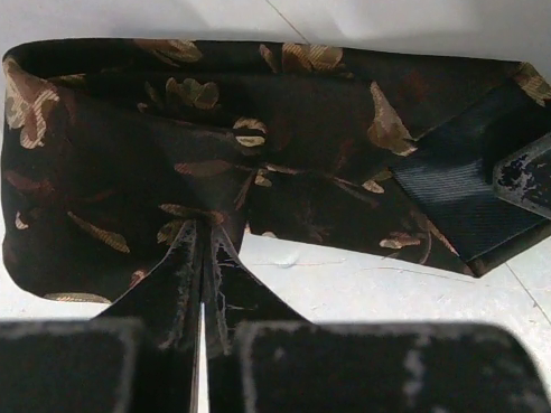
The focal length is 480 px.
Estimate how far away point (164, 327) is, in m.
0.072
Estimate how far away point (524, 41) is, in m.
0.158
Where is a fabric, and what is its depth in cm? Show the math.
Pixel: (327, 144)
Opposite edges: (1, 170), (491, 170)
Size in the image = 491 - 1 = 490 px
True size ≈ 16.1 cm
Distance = focal length · true size / size in the image = 480 · 16.1 / 490 = 15.8 cm
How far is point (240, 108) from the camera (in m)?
0.171
